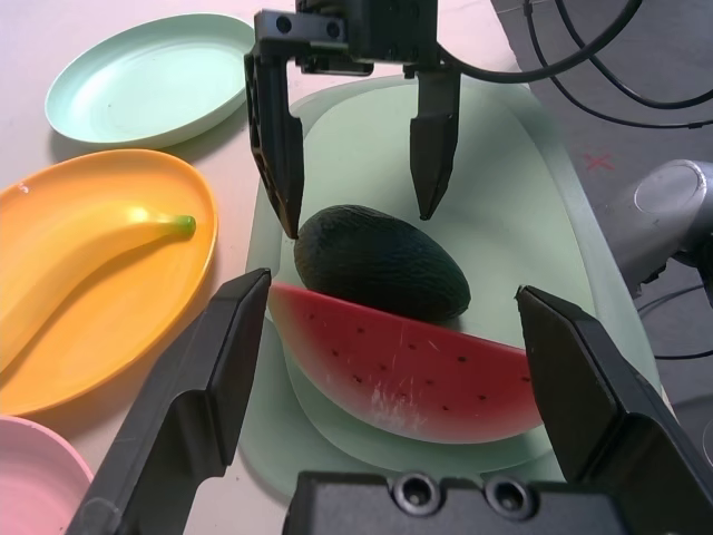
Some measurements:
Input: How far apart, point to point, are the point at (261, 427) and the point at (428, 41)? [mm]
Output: 202 mm
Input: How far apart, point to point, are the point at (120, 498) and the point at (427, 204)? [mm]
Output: 230 mm
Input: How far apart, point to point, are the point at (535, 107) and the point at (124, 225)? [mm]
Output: 308 mm
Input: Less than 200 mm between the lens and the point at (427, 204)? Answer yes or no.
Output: no
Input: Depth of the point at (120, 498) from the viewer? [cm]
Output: 6.1 cm
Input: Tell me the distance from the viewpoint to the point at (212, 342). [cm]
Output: 8.9 cm
